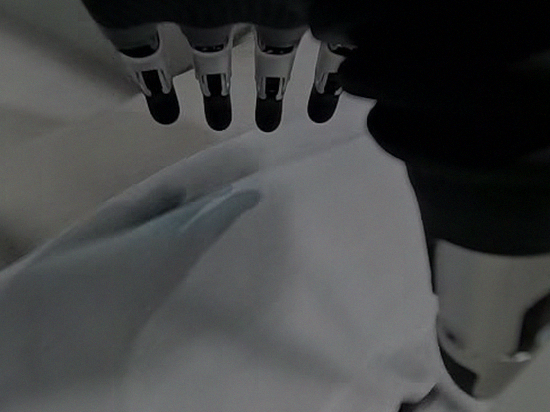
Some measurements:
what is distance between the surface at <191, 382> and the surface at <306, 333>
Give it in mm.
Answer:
~66 mm
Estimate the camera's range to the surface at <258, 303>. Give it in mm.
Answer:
~192 mm
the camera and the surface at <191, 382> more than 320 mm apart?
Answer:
No
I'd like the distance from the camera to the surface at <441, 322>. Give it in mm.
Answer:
~93 mm
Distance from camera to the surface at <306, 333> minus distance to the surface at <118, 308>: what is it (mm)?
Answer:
~29 mm
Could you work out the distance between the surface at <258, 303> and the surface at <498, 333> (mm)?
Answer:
~128 mm
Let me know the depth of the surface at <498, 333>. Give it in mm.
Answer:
~83 mm
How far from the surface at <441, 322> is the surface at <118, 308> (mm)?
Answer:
~145 mm
